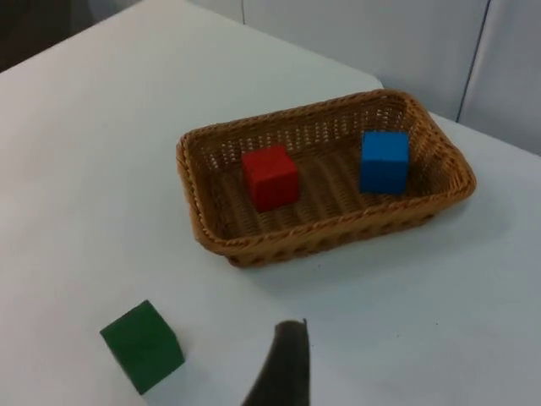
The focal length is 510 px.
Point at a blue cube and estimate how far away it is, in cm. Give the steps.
Location: (385, 150)
Edges: (383, 192), (385, 132)
Size in the image = sqrt((385 - 383)**2 + (192 - 132)**2) = 60 px
Real size ~ 6.8 cm
Distance from the camera = focal length * real size / size in the image = 510 * 6.8 / 60 = 57.8 cm
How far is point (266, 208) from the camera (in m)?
0.579
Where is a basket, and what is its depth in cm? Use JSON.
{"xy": [256, 237], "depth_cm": 48.4}
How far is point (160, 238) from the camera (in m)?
0.579
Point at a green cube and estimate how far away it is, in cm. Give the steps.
Location: (141, 342)
Edges: (124, 315), (165, 376)
Size in the image = sqrt((165 - 124)**2 + (376 - 315)**2) = 73 px
Real size ~ 6.7 cm
Distance from the camera = focal length * real size / size in the image = 510 * 6.7 / 73 = 46.8 cm
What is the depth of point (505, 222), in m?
0.569
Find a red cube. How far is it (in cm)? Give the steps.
Location: (271, 173)
Edges: (263, 149), (280, 206)
Size in the image = sqrt((280 - 263)**2 + (206 - 149)**2) = 59 px
Real size ~ 6.6 cm
Distance from the camera = focal length * real size / size in the image = 510 * 6.6 / 59 = 57.1 cm
